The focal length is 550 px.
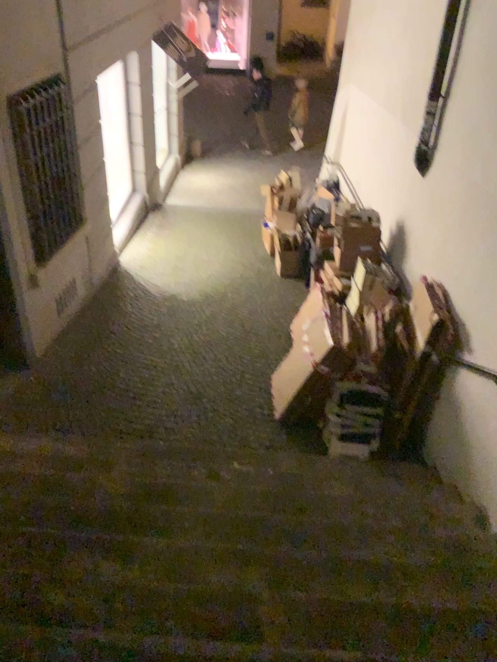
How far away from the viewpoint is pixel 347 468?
401 cm

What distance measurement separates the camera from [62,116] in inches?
180

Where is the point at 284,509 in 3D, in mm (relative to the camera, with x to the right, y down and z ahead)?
(214, 1067, 3168)

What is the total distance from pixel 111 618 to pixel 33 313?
3148mm

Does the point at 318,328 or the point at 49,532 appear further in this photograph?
the point at 318,328

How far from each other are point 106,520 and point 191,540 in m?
0.50

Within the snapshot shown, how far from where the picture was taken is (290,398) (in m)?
4.43

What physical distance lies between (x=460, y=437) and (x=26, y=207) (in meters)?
3.61

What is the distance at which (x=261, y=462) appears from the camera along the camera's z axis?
155 inches

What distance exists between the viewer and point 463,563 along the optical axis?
2688mm

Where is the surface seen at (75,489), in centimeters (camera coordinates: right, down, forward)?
(-100, 96, 320)

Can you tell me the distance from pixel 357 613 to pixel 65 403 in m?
3.14

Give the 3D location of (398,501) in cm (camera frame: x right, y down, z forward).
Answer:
(94, 111, 343)

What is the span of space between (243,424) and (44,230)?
232cm

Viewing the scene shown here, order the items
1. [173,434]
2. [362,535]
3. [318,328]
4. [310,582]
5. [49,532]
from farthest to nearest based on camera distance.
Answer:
[318,328], [173,434], [362,535], [49,532], [310,582]

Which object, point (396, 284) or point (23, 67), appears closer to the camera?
point (23, 67)

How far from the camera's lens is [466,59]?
3721mm

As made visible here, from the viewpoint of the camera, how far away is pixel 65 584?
232cm

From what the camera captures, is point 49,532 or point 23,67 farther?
point 23,67

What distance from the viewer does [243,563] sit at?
2555 millimetres

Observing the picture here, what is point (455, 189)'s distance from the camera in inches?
152

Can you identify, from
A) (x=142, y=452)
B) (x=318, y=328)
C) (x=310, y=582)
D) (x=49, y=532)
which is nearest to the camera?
(x=310, y=582)

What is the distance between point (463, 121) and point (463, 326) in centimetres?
139
